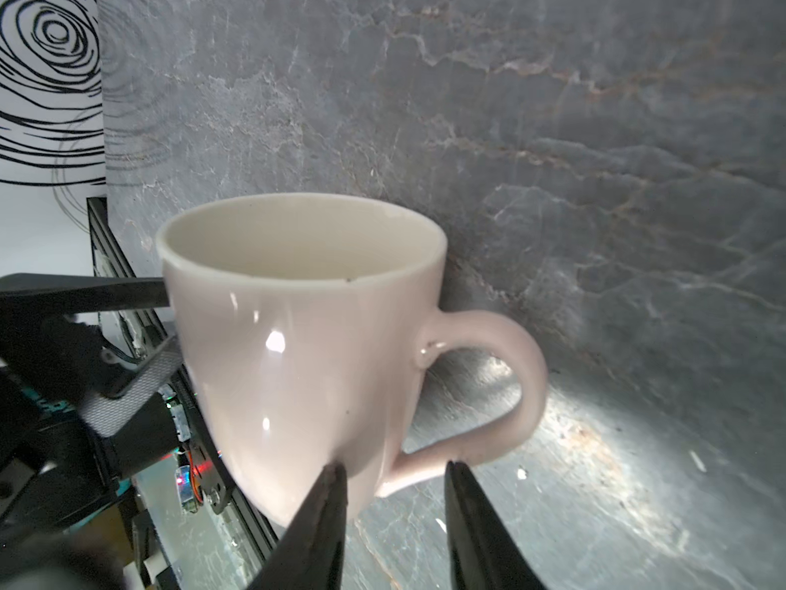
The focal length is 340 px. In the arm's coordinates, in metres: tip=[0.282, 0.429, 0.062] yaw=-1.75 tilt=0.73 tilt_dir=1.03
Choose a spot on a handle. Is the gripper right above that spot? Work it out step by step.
Handle: pixel (507, 385)
Going straight down, the gripper lands at: (432, 440)
Gap right in the picture ≈ 0.013 m
Gap up in the picture ≈ 0.012 m
Picture right, in the arm's axes = (cos(yaw), sin(yaw)) = (cos(-1.75), sin(-1.75)) = (-0.178, -0.984)
Picture up, in the arm's axes = (-sin(yaw), cos(yaw)) = (0.984, -0.178)
Move = gap right * picture right + gap up * picture up = 0.013 * (-0.178, -0.984) + 0.012 * (0.984, -0.178) = (0.009, -0.015) m
New position = tip + move = (0.282, 0.429) + (0.009, -0.015) = (0.291, 0.414) m
Distance to move = sqrt(0.009^2 + (-0.015)^2) = 0.017 m
Lined up (within 0.02 m)? 0.017 < 0.02, so yes
